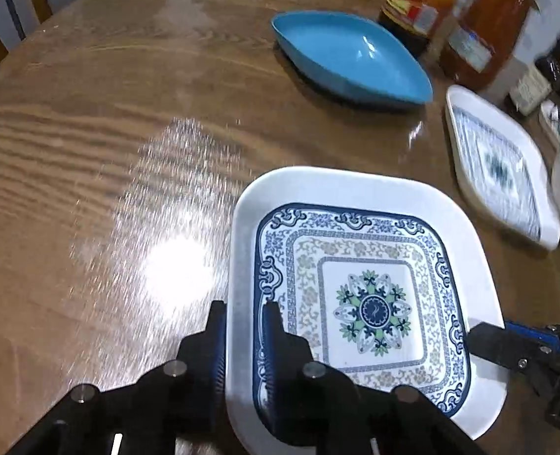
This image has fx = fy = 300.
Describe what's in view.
A wooden table with patterned white-rimmed plates, a blue dish and some bottles at the back, with black gripper parts along the bottom and right.

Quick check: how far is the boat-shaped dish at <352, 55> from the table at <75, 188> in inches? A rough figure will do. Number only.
11

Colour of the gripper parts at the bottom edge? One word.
Black

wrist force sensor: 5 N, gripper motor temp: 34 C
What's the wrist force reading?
The wrist force sensor reads 5 N.

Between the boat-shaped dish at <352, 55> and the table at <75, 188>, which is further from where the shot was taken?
boat-shaped dish

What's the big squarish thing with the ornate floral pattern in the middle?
a patterned plate

